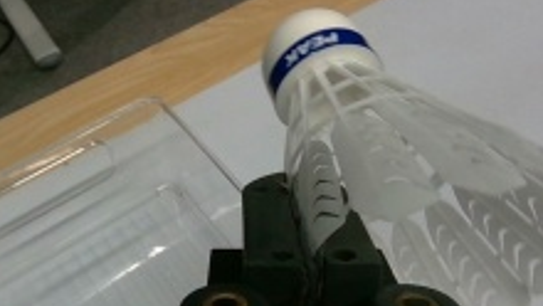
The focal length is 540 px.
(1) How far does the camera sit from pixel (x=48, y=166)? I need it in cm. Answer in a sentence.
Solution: I'd say 36.3 centimeters.
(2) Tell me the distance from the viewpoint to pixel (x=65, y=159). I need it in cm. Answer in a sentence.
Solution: Pixel (x=65, y=159) sits about 36.8 centimeters away.
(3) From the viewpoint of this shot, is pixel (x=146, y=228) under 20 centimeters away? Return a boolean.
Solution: False
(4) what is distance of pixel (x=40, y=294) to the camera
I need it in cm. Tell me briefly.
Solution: Maybe 30.1 centimeters.
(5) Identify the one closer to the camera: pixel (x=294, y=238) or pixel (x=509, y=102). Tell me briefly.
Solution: Pixel (x=294, y=238).
